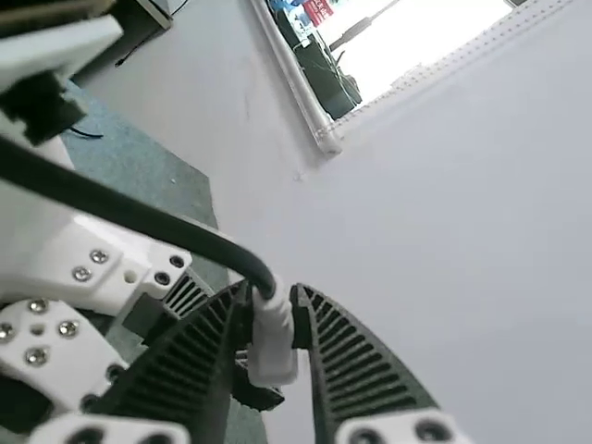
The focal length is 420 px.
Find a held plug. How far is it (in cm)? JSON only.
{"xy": [270, 350], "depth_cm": 11.8}
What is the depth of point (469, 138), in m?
0.600
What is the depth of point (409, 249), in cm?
57.3
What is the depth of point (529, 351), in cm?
46.3
